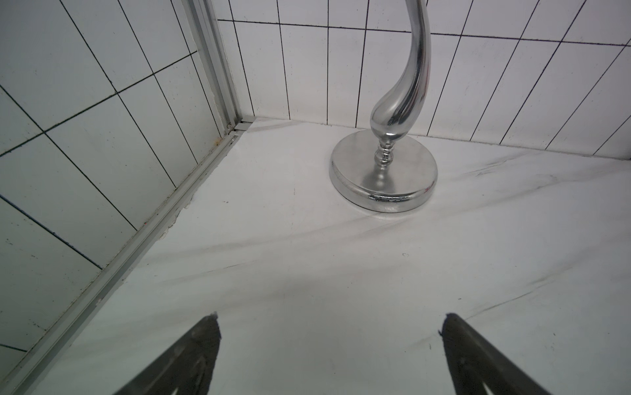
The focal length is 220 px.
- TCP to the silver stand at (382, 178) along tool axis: 19.0cm.
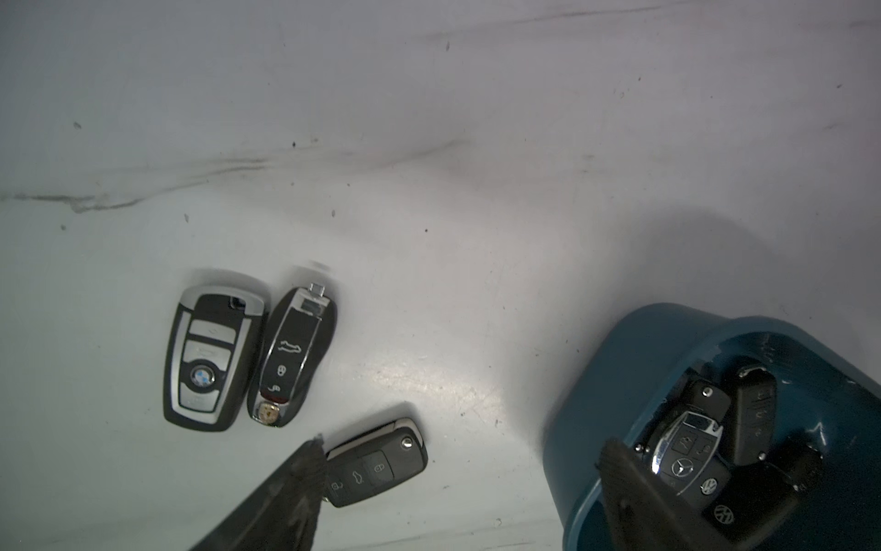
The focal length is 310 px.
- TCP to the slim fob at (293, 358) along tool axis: 6.2cm.
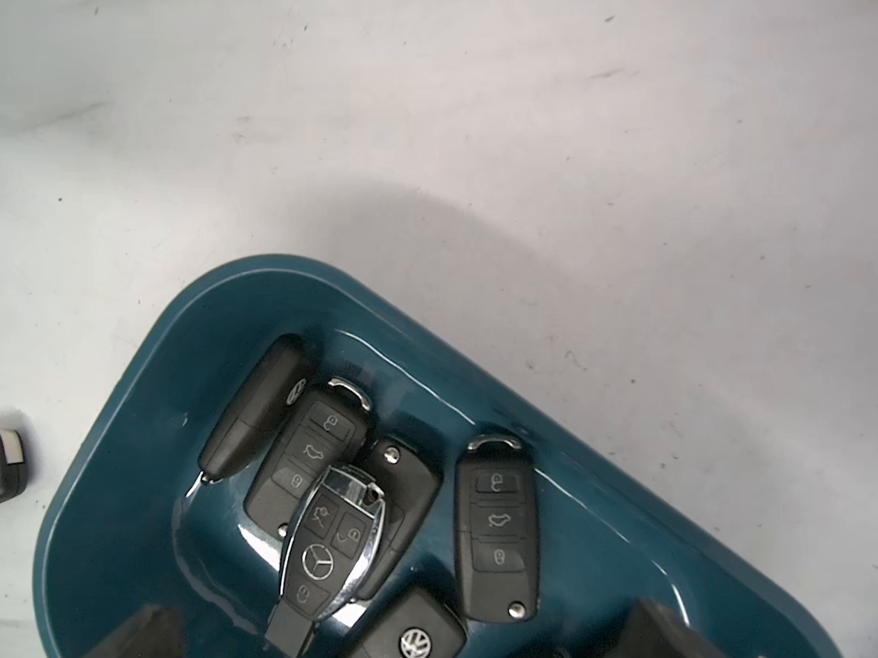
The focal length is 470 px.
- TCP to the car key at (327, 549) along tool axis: 6.8cm.
